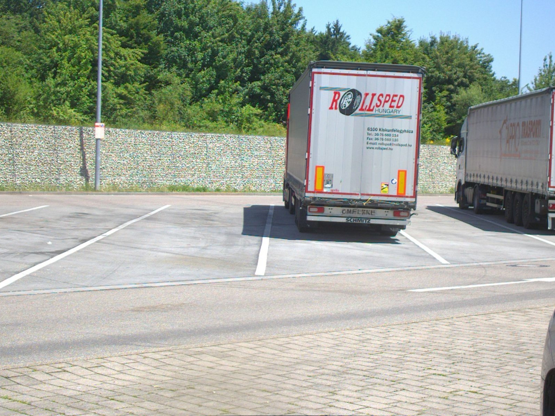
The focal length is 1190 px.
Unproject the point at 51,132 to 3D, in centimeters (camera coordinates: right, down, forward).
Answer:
(-897, -298, 4724)

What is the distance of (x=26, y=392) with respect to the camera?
24.9 feet

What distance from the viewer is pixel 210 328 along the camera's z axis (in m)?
11.7

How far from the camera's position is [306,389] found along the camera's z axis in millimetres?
7873

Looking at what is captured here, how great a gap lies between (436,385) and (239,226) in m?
22.0

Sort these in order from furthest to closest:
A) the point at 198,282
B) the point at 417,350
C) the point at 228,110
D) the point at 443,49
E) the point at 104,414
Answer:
the point at 443,49 → the point at 228,110 → the point at 198,282 → the point at 417,350 → the point at 104,414

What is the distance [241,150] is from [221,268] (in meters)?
34.7

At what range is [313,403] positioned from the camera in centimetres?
750

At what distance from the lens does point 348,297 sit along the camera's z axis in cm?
1543

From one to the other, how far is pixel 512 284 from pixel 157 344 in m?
8.50

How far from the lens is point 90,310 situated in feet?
44.4

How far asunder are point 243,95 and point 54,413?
2023 inches

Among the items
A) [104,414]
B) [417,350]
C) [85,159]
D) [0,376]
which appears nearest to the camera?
[104,414]

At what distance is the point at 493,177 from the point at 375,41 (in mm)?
31291

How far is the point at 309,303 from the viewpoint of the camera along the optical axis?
576 inches

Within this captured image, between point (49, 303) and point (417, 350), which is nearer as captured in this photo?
point (417, 350)

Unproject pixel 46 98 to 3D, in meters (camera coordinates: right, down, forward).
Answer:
(-9.72, -4.58, 50.11)

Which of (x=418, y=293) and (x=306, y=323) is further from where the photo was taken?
(x=418, y=293)

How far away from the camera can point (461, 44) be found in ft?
239

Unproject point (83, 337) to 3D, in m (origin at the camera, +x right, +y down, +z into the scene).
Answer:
(-1.79, 1.19, 11.00)

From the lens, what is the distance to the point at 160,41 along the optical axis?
55.9 m

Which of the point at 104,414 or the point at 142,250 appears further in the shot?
the point at 142,250

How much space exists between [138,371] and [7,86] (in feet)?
137
